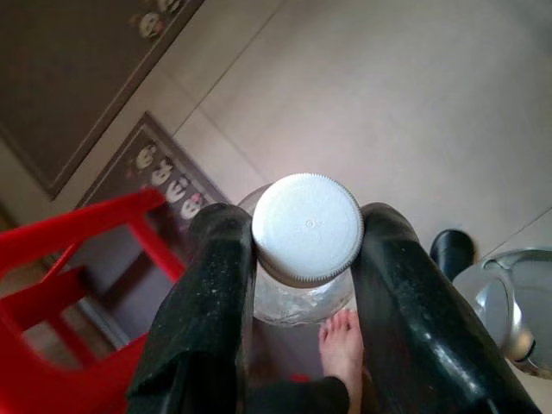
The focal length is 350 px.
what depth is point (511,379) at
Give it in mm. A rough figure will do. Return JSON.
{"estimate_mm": 54}
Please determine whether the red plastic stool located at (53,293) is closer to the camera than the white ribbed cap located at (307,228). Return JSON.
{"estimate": false}
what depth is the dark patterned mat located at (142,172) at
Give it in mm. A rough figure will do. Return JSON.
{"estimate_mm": 805}
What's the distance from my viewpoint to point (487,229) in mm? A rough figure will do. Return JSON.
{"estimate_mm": 601}
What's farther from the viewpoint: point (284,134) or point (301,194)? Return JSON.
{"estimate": "point (284,134)"}
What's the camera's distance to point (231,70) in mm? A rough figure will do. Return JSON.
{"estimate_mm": 722}
